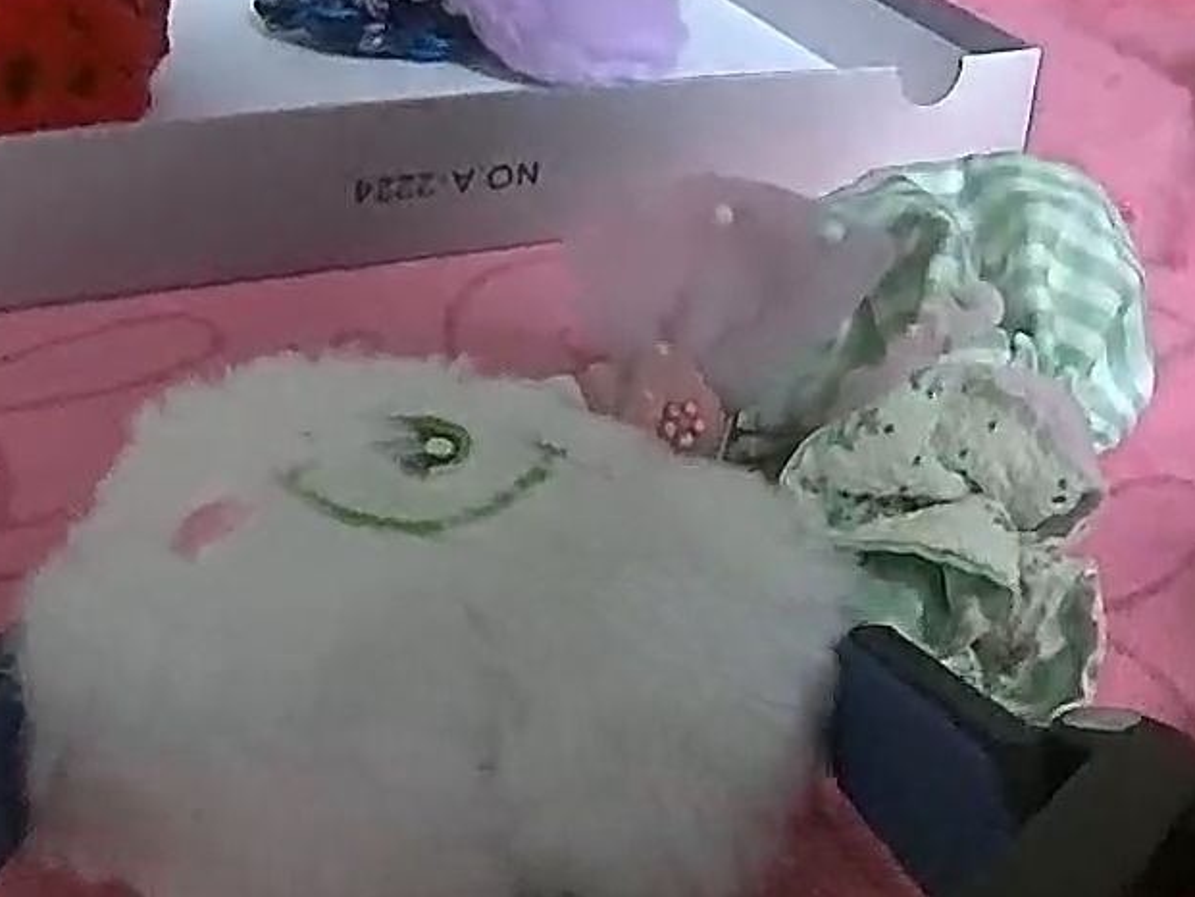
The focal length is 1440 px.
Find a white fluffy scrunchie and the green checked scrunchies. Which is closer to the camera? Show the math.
White fluffy scrunchie: at (432, 643), depth ~ 12.6 cm
Green checked scrunchies: at (1053, 276), depth ~ 19.0 cm
Comparison: 12.6 < 19.0
Closer to the camera: white fluffy scrunchie
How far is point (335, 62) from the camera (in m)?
0.39
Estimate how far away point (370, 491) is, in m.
0.14
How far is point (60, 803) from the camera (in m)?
0.12
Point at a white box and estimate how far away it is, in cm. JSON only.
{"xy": [278, 220], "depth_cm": 27.0}
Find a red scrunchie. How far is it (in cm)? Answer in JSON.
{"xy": [56, 24], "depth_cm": 30.0}
